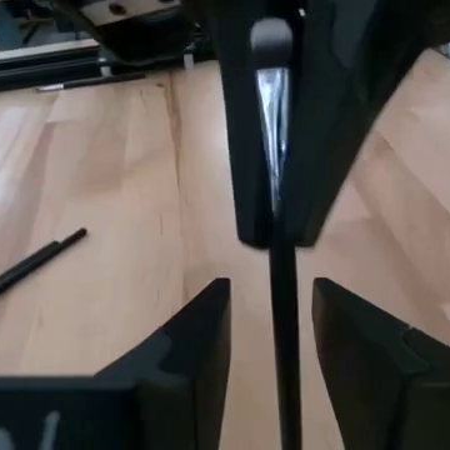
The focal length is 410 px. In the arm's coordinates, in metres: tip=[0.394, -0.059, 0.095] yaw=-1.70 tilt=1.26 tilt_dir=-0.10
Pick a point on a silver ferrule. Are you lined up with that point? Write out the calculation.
Silver ferrule: pixel (271, 76)
Where the gripper would land if lowered straight down: (274, 299)
Offset right in the picture ≈ 0.001 m
Offset up in the picture ≈ 0.007 m
Picture right, in the arm's axes = (cos(yaw), sin(yaw)) = (cos(-1.70), sin(-1.70)) = (-0.129, -0.992)
Picture up, in the arm's axes = (-sin(yaw), cos(yaw)) = (0.992, -0.129)
Move = offset right · picture right + offset up · picture up = 0.001 · (-0.129, -0.992) + 0.007 · (0.992, -0.129) = (0.007, -0.002) m
Target = tip + move = (0.394, -0.059) + (0.007, -0.002) = (0.401, -0.061) m
Length of the move = √(0.007² + (-0.002)²) = 0.007 m
Lined up (within 0.02 m)? 0.007 < 0.02, so yes
